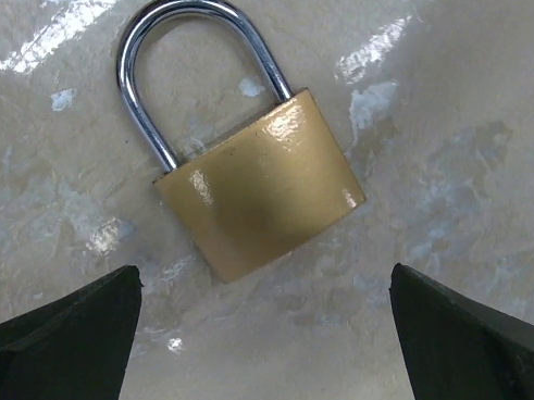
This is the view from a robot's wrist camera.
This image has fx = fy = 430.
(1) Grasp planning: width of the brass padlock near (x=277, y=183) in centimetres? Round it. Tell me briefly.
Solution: Somewhere near 5 cm.
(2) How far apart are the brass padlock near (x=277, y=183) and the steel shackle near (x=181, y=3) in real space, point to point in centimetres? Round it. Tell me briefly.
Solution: ~7 cm
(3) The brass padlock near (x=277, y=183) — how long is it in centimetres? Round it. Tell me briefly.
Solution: Around 10 cm, longest side.
